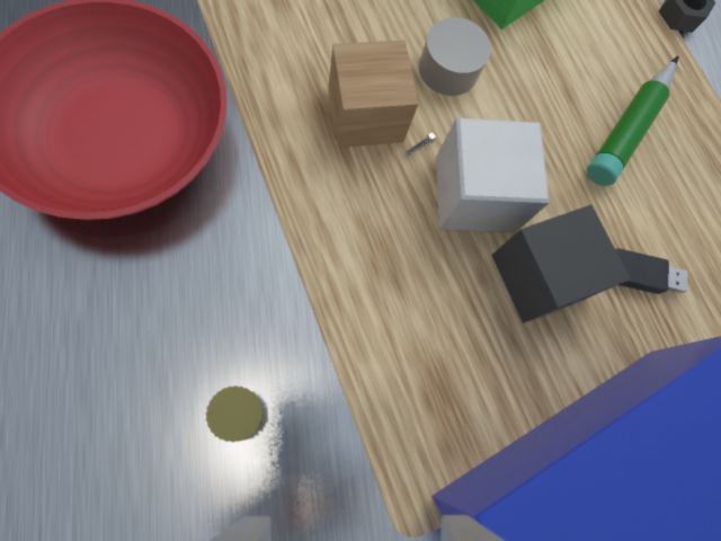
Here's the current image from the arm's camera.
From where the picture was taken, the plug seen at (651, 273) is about 289 mm away.
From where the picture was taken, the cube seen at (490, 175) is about 255 mm away.
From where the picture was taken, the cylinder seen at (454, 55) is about 297 mm away.
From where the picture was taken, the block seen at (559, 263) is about 250 mm away.
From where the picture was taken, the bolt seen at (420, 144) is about 300 mm away.
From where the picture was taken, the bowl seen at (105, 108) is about 284 mm away.
